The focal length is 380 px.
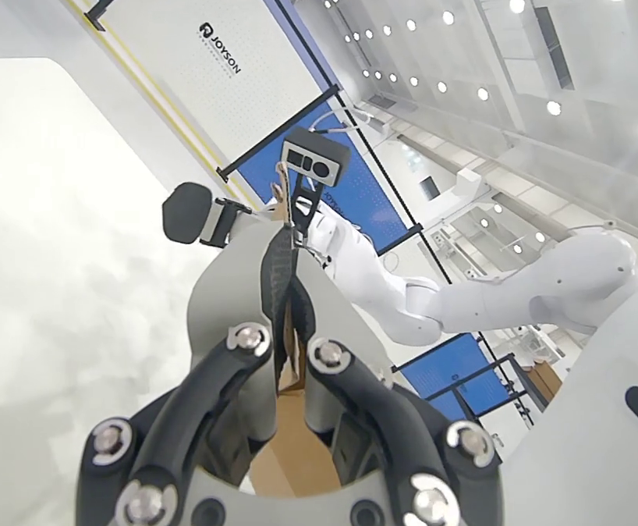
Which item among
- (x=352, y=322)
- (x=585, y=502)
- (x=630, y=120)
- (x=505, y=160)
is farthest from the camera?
(x=505, y=160)

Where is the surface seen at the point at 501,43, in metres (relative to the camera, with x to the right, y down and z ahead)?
(2.360, -2.825, 4.782)

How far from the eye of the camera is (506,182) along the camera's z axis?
571.9cm

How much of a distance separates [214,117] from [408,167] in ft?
13.689

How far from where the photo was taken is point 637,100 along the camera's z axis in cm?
373.2

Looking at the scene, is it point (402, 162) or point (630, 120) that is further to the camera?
point (402, 162)

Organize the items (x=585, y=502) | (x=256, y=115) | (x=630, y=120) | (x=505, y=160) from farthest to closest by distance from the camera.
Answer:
(x=505, y=160), (x=630, y=120), (x=256, y=115), (x=585, y=502)

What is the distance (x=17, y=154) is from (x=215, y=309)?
41.6cm

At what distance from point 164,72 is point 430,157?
4.796 metres

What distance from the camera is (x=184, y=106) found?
2877 millimetres

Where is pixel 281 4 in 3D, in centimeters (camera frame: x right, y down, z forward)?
(-27.4, -190.5, 264.8)

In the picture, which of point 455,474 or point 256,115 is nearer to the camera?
point 455,474

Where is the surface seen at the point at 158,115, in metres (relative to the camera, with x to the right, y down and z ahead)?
(-1.211, -1.114, 2.703)

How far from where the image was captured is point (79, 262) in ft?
1.213

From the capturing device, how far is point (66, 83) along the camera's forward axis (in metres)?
0.525

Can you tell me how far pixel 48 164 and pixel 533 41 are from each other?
5503mm

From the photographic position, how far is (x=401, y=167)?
636.9 centimetres

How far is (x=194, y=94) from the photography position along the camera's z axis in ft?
9.301

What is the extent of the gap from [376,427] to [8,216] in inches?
15.37

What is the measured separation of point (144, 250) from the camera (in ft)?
1.609

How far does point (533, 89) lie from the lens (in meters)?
4.863

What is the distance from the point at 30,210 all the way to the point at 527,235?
6423 millimetres

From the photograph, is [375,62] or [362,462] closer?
[362,462]
